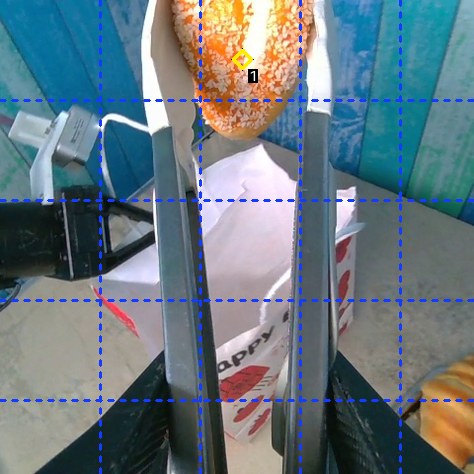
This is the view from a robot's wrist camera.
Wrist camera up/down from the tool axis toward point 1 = up
